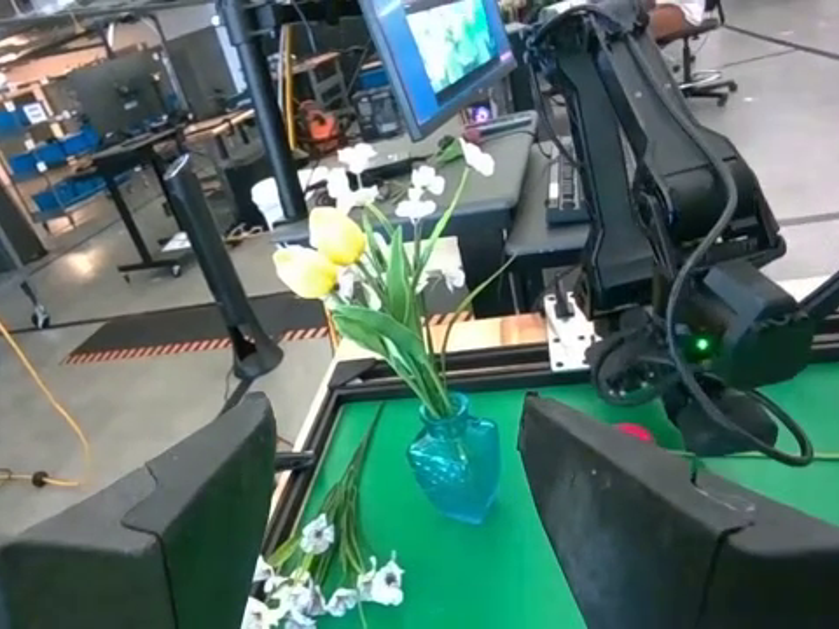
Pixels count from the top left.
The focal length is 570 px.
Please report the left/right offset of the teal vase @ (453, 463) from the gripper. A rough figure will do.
79mm to the right
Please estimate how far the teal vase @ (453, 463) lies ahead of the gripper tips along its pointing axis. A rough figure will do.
329mm
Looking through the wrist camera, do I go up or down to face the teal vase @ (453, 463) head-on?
down
